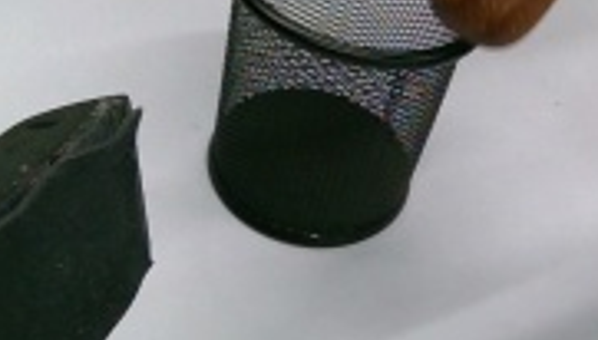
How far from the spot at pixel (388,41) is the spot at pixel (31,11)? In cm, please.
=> Straight line: 16.8 cm.
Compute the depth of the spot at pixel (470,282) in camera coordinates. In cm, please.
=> 27.9 cm or so.
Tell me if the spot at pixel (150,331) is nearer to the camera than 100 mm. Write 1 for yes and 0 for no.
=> 0
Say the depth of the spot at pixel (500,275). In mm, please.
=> The depth is 283 mm.
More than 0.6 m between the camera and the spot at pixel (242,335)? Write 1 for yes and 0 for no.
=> 0
